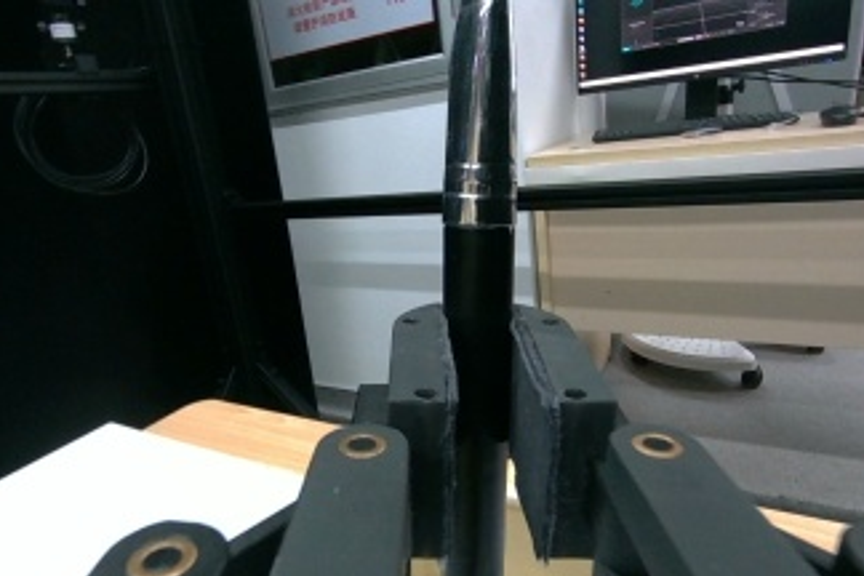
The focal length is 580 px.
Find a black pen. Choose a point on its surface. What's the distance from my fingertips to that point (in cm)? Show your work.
Where the fingertips would meet: pixel (474, 353), depth ~ 11.2 cm
Black pen: pixel (478, 334), depth ~ 9.9 cm
Ahead = object depth - fingertip depth = 9.9 - 11.2 = -1.3 cm
Right of the fingertips ~ 0.0 cm
Down from the fingertips ~ -0.4 cm
Straight-line distance = sqrt(ahead**2 + right**2 + down**2) = sqrt((-1.3)**2 + 0.0**2 + (-0.4)**2) = 1.4 cm
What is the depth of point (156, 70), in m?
1.27
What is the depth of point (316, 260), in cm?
166.0
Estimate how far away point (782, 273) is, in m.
1.14
